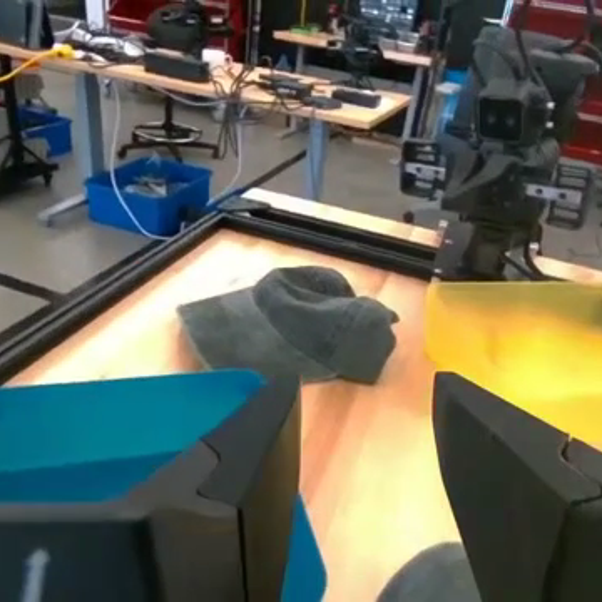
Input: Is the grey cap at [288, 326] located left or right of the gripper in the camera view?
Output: left
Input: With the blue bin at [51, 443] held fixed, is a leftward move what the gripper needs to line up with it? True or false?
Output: True.
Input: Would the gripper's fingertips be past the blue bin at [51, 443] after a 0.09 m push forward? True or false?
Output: False.
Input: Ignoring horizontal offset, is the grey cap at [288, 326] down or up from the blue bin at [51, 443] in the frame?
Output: up
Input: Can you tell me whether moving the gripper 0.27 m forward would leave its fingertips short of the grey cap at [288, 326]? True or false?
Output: True.
